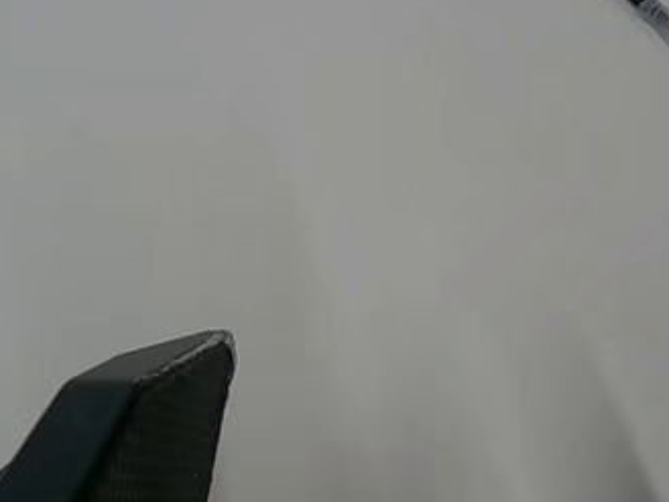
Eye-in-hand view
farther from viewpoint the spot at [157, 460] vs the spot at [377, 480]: The spot at [377, 480]
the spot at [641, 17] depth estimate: 215 mm
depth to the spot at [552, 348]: 144 mm
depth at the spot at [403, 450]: 133 mm
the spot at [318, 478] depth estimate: 130 mm
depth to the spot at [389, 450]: 133 mm
